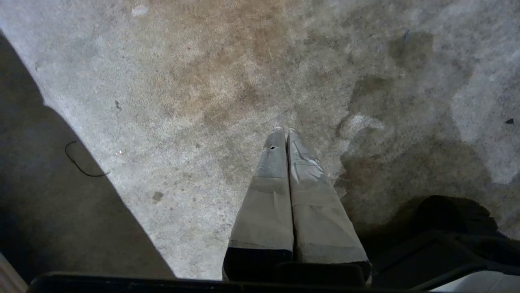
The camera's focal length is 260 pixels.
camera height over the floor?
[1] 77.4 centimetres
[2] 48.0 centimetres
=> 2
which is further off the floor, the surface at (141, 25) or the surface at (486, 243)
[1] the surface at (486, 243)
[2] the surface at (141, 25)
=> 1
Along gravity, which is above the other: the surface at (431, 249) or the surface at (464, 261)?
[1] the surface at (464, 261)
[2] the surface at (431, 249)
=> 1
